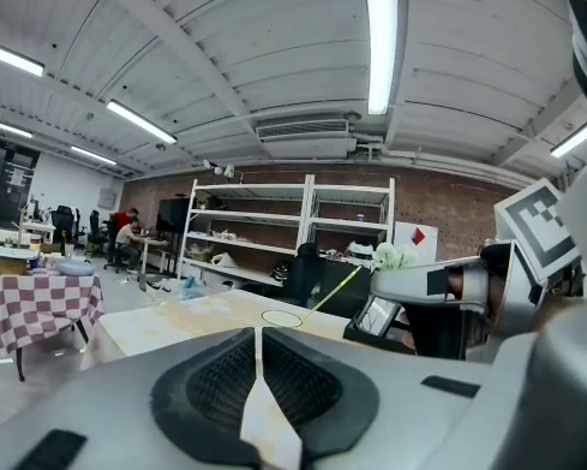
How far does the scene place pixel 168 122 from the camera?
2333 mm

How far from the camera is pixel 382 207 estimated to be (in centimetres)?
249.7

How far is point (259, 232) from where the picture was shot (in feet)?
9.90

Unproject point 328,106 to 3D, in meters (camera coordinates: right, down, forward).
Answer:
(0.471, -1.542, 1.971)

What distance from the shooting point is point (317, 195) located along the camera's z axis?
2545mm

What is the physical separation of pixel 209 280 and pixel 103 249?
127.18 inches

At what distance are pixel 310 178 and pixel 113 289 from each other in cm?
319.0

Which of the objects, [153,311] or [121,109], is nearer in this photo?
[153,311]

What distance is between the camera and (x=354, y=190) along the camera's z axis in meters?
2.15

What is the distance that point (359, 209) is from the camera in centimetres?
266.1

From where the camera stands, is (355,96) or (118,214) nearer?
(355,96)

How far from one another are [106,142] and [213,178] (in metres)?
2.90

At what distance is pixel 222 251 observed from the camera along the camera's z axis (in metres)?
3.05

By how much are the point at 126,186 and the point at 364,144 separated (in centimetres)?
680.7

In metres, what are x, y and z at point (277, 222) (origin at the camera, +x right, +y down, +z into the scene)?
(-0.242, -0.191, 2.846)

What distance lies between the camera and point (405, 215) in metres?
2.52

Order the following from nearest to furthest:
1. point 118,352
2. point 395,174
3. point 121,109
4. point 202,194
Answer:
point 118,352 → point 121,109 → point 395,174 → point 202,194

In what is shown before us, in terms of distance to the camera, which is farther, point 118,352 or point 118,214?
point 118,214

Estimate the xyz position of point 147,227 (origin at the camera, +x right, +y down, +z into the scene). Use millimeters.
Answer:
(-3804, -220, 3789)

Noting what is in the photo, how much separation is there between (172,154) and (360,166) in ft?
12.99

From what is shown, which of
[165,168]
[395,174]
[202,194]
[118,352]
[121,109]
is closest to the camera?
[118,352]

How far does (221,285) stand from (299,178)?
208.4 cm

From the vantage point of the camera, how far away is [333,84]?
5.721ft
